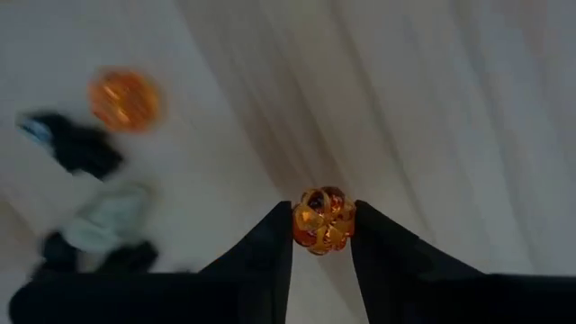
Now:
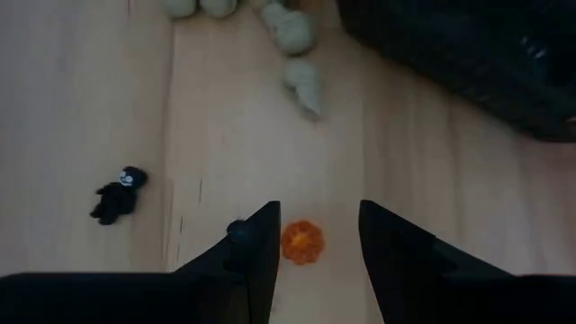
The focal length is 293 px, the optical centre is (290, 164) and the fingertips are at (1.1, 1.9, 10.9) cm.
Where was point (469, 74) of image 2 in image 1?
out of view
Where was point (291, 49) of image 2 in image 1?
out of view
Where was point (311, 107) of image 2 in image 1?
out of view
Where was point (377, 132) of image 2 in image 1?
out of view
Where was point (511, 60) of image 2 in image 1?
out of view
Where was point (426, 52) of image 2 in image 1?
out of view
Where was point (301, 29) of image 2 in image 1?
out of view
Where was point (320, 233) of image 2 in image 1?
[150, 91]
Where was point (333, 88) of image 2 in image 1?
out of view
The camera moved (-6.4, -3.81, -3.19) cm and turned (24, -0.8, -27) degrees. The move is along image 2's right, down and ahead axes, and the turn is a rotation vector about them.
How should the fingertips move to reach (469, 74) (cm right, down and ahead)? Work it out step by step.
In image 1: out of view, so can't triangulate
Depth ≈ 13.8 cm
Right of the camera = (x - centre x) · depth / focal length = (469 - 290) · 13.8 / 293 = 8.4 cm
Down from the camera = (y - centre y) · depth / focal length = (74 - 164) · 13.8 / 293 = -4.2 cm
From the fingertips = (right, down, depth) - fingertips = (8.4, -4.2, 13.8) - (1.1, 1.9, 10.9) = (7.3, -6.1, 2.9) cm
Would closing now pinch that exact spot? no
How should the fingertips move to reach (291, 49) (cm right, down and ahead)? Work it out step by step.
In image 1: out of view, so can't triangulate
Depth ≈ 16.8 cm
Right of the camera = (x - centre x) · depth / focal length = (291 - 290) · 16.8 / 293 = 0.1 cm
Down from the camera = (y - centre y) · depth / focal length = (49 - 164) · 16.8 / 293 = -6.6 cm
From the fingertips = (right, down, depth) - fingertips = (0.1, -6.6, 16.8) - (1.1, 1.9, 10.9) = (-1.0, -8.5, 5.9) cm
Would closing now pinch that exact spot? no
